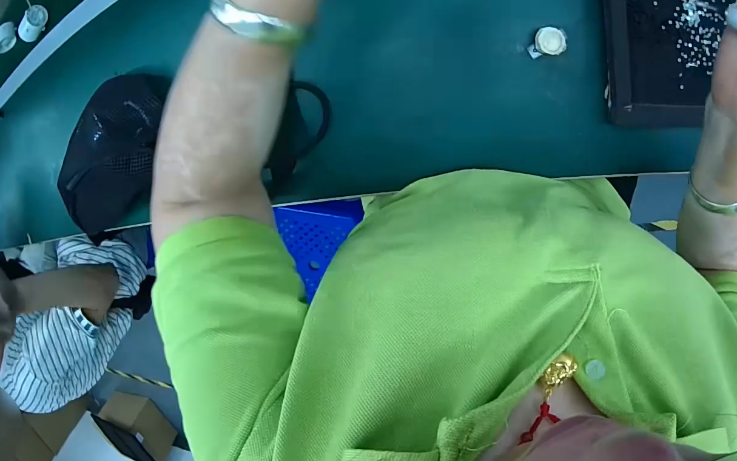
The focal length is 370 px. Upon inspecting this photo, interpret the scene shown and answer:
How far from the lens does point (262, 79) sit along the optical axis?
184 millimetres

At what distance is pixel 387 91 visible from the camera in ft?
1.063

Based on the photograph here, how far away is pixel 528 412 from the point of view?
0.157m

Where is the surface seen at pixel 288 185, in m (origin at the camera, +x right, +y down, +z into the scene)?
(-0.081, -0.044, 0.368)

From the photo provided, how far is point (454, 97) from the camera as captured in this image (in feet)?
1.033

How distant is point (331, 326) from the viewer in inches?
7.61

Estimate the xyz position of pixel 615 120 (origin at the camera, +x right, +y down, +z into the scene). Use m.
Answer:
(0.219, -0.103, 0.272)

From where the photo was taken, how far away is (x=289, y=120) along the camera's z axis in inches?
13.74

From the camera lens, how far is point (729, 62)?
5.09 inches

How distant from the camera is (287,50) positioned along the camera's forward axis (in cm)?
18.4

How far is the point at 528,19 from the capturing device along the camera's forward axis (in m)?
0.274

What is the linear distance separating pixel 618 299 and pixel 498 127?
7.82 inches

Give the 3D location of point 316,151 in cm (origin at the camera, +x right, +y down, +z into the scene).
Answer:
(-5.2, -7.6, 35.4)
